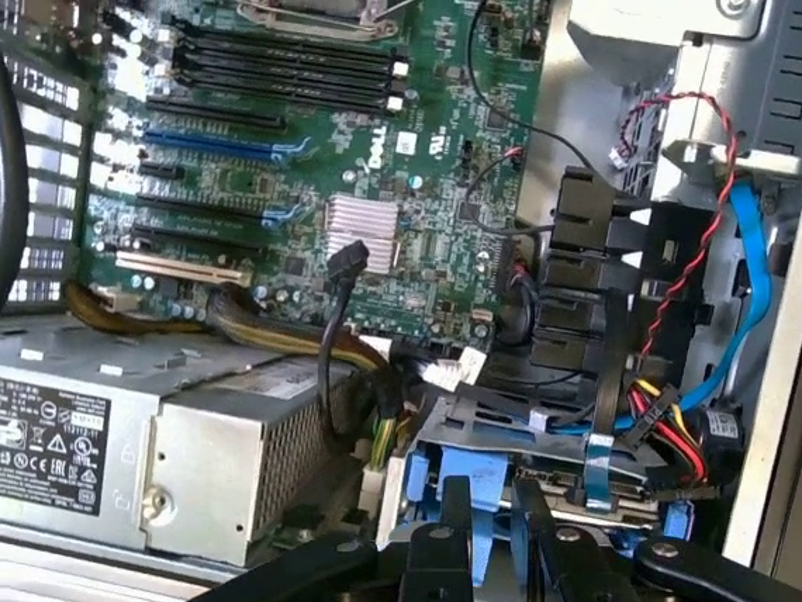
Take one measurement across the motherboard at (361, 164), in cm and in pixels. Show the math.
Actual size ≈ 28.5 cm
Edge pixels: (94, 141), (520, 178)
Size in pixels = √((520 - 94)² + (178 - 141)²) = 428 px
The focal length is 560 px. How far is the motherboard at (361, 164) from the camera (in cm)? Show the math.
Distance = focal length · actual size / size in pixels = 560 · 28.5 / 428 = 37.3 cm
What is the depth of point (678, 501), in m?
0.22
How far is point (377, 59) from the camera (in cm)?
34.2
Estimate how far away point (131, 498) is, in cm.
22.7
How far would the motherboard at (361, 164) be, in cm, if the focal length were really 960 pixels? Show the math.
Distance = focal length · actual size / size in pixels = 960 · 28.5 / 428 = 63.9 cm
